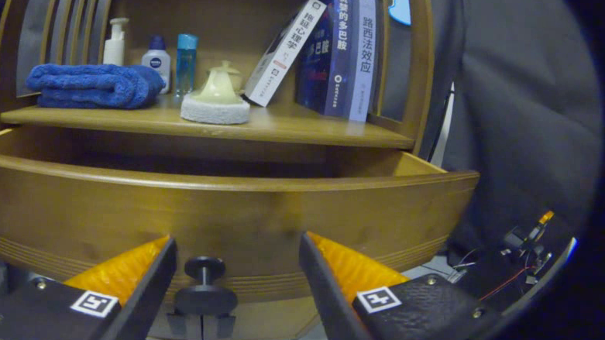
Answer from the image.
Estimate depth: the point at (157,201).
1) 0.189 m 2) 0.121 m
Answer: 2
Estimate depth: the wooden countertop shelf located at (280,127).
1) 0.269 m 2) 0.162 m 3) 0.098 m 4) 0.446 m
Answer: 1
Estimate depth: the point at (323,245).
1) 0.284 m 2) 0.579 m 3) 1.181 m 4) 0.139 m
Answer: 4
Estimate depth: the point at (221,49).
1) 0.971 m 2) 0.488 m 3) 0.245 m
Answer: 2
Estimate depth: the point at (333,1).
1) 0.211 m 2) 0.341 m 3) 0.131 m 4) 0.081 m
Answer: 2
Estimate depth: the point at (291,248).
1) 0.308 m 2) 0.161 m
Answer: 2
